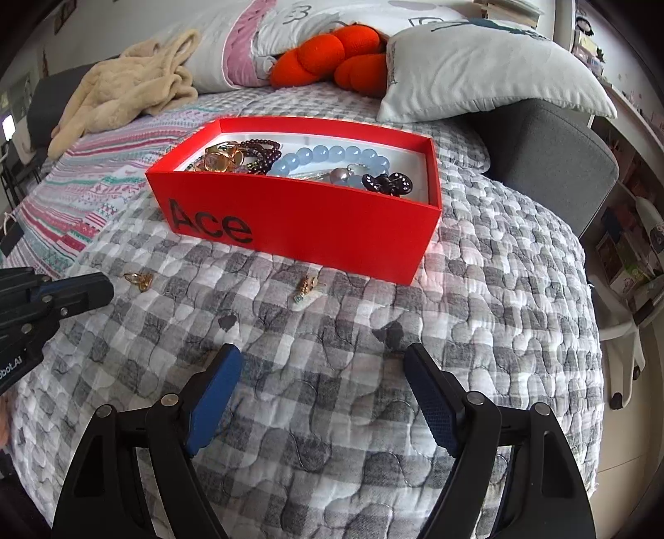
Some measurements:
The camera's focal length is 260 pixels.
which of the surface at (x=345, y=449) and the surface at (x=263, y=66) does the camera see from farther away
the surface at (x=263, y=66)
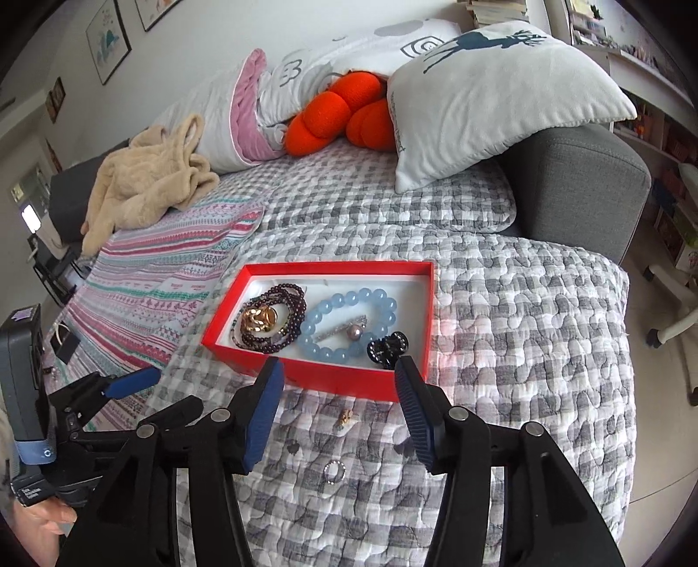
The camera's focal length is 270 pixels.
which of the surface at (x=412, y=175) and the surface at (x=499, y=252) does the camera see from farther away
the surface at (x=412, y=175)
